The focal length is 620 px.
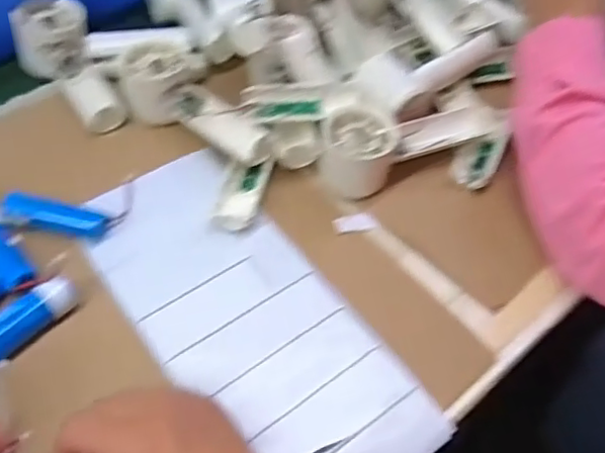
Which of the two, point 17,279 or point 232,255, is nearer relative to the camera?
point 17,279

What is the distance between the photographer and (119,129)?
0.523m

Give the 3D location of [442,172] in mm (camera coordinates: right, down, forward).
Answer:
(117, -45, 519)

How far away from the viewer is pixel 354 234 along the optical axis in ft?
1.572

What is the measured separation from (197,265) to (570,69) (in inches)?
12.53

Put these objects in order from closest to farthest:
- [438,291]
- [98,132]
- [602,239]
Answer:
[602,239]
[438,291]
[98,132]

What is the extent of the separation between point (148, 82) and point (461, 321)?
308mm

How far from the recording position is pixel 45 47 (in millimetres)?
544

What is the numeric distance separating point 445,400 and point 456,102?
0.280 m

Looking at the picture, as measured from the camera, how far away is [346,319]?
430 millimetres

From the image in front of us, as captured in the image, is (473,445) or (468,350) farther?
(473,445)

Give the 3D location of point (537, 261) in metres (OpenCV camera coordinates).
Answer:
(0.190, 0.028, 0.501)

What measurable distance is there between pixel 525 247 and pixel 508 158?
0.242 ft

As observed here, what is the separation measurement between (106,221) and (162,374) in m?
0.128

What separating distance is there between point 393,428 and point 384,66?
29.3 centimetres

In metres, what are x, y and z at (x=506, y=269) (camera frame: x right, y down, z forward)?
(0.169, 0.036, 0.514)

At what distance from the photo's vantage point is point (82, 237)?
1.482 feet

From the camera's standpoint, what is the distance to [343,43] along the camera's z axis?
57.0 cm

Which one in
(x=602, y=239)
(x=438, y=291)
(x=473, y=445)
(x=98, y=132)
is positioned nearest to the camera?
(x=602, y=239)

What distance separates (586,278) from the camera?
43.0 centimetres

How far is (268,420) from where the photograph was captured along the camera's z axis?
38.6cm

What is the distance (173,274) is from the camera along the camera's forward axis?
1.465 feet

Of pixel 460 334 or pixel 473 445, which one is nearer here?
pixel 460 334
